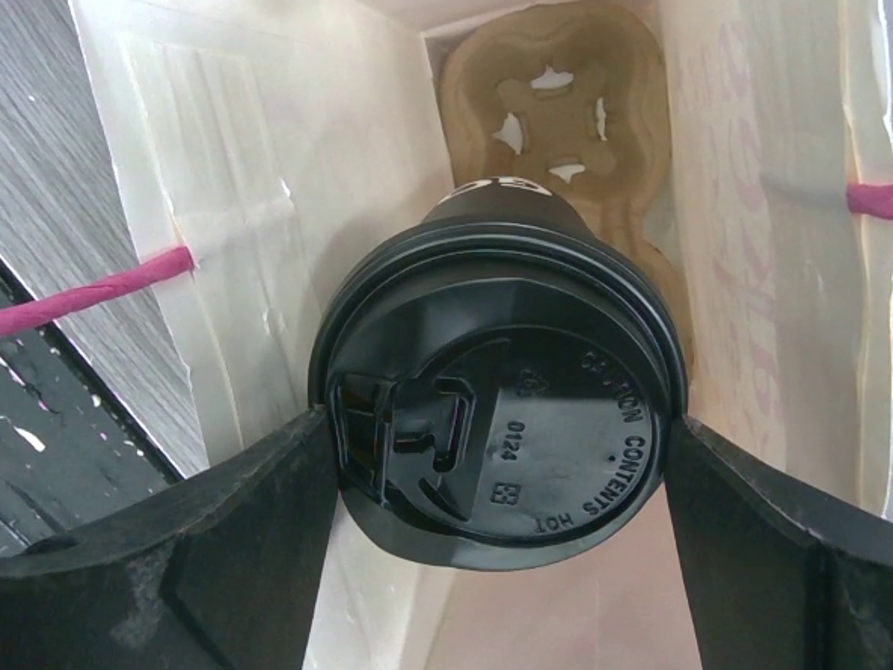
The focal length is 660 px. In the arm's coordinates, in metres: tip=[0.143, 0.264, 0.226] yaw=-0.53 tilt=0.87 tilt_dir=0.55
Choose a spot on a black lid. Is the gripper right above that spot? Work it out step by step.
Black lid: pixel (498, 385)
Spot straight below the gripper: (502, 428)
Gap right in the image ≈ -0.006 m
Gap up in the image ≈ 0.013 m
Image right, in the arm's axes = (cos(yaw), sin(yaw)) = (cos(-0.53), sin(-0.53)) = (0.863, -0.506)
Image up, in the arm's axes = (-sin(yaw), cos(yaw)) = (0.506, 0.863)
Move = gap right · image right + gap up · image up = -0.006 · (0.863, -0.506) + 0.013 · (0.506, 0.863) = (0.001, 0.014) m
Goal = tip + move = (0.143, 0.264) + (0.001, 0.014) = (0.144, 0.278) m
Distance to move = √(0.001² + 0.014²) = 0.014 m
Lined up (within 0.02 m)? 0.014 < 0.02, so yes
